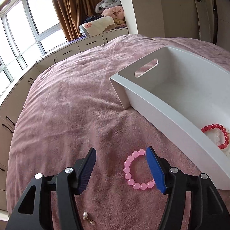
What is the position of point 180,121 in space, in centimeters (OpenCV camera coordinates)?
(7.2, 0.6, 10.4)

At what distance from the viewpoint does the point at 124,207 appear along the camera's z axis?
13.0 centimetres

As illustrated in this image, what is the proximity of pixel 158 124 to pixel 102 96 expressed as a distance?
0.172 m

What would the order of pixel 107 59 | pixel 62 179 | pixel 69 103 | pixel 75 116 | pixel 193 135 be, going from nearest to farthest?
pixel 62 179 → pixel 193 135 → pixel 75 116 → pixel 69 103 → pixel 107 59

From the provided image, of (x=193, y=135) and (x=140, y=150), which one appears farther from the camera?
(x=140, y=150)

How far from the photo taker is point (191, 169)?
0.453 feet

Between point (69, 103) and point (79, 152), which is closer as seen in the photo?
point (79, 152)

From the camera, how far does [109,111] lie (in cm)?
26.1

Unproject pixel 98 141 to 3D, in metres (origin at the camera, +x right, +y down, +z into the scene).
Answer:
(-0.034, 0.053, 0.215)

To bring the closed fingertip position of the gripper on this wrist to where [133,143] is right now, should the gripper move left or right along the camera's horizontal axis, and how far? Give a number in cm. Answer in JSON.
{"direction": "right", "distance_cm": 2.9}

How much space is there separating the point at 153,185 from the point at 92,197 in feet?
0.355

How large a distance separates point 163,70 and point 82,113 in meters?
0.242

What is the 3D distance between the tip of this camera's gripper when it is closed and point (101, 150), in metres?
0.085

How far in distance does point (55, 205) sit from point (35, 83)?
648 mm

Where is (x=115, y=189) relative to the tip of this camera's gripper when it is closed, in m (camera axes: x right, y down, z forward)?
(-0.007, 0.083, 0.025)

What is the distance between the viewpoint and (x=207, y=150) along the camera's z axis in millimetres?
75

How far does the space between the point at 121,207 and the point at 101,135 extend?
147 mm

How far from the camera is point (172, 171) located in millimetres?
68

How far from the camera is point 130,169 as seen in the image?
171 mm

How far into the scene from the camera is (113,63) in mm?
405

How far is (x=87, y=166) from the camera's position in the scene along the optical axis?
0.086 meters

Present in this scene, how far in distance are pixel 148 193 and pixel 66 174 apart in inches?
5.60

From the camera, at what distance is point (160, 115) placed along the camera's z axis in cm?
14.9

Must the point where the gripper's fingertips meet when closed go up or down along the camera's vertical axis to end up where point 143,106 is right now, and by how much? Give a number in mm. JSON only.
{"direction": "up", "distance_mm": 58}

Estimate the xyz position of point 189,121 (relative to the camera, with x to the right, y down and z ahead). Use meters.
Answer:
(0.081, 0.006, 0.099)

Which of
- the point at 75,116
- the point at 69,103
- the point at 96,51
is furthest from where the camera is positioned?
the point at 96,51

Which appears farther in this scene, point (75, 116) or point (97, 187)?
point (75, 116)
